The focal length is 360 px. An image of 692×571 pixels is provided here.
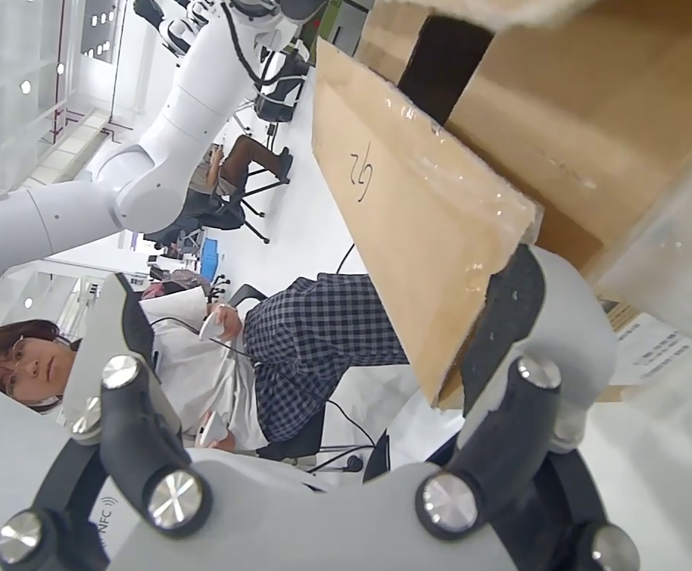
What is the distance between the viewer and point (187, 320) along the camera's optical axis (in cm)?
96.9

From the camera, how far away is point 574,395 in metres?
0.082

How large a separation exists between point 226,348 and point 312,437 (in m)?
0.331

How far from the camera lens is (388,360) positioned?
0.859m

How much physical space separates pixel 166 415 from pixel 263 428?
94.3 cm

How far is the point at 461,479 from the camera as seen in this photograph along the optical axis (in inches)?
2.48

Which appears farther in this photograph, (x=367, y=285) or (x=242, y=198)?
(x=242, y=198)

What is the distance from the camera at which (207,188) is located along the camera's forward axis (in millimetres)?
2657

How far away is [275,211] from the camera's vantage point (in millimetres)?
2942

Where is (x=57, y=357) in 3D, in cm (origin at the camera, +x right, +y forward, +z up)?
(-67.4, 80.3, -16.9)

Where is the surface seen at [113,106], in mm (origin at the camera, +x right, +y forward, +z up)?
(-3636, 5090, 2771)

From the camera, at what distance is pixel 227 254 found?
4185 mm

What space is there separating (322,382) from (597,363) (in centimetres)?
84.7

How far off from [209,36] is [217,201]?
8.226 ft

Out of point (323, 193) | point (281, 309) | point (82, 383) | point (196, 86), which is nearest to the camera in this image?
point (82, 383)

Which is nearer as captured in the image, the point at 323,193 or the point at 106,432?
the point at 106,432

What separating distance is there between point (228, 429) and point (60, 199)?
70.6 centimetres

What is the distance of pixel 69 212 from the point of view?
46.0cm

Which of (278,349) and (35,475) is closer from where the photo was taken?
(35,475)

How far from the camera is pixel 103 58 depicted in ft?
15.582

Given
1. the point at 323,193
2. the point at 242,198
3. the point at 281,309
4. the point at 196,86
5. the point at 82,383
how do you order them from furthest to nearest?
the point at 242,198, the point at 323,193, the point at 281,309, the point at 196,86, the point at 82,383

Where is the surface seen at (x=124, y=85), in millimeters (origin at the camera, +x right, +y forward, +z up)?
(-3386, 4939, 3026)

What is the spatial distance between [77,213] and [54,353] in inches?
20.28
